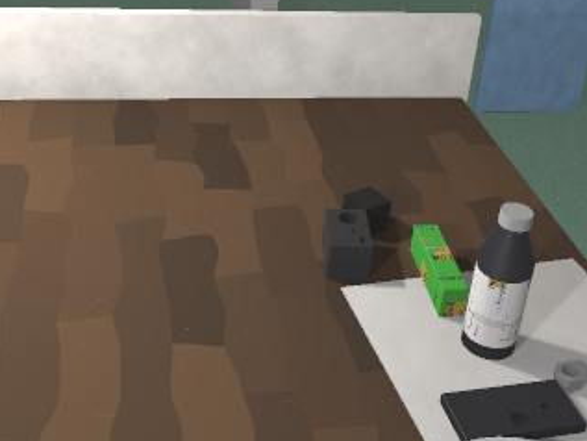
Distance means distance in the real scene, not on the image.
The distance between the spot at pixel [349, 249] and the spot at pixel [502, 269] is 18.8 cm.
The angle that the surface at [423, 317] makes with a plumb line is 90°.
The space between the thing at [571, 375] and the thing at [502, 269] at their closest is 4.3 cm.
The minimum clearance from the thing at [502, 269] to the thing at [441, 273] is 1.6 cm.
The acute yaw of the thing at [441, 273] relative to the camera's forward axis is 10°.
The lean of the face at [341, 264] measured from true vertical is 0°.
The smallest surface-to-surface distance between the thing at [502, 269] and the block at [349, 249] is 12.1 cm.
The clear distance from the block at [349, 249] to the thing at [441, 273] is 5.3 cm.
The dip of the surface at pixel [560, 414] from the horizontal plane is 0°.
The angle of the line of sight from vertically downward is 58°.
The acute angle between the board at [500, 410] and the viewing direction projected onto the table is 74°.
